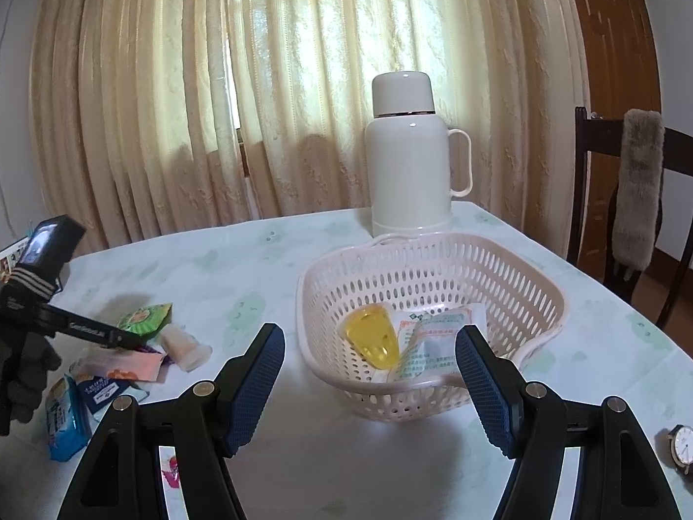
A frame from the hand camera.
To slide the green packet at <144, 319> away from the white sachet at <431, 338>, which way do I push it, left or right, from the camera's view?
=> Left
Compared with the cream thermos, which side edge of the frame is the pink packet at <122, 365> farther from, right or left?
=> Right
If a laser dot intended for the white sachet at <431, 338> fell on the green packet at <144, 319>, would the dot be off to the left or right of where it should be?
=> Left
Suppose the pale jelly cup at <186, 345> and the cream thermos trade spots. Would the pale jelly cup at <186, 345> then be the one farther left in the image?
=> No
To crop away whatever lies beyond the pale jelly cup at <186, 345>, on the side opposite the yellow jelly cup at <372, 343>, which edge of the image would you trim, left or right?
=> Left
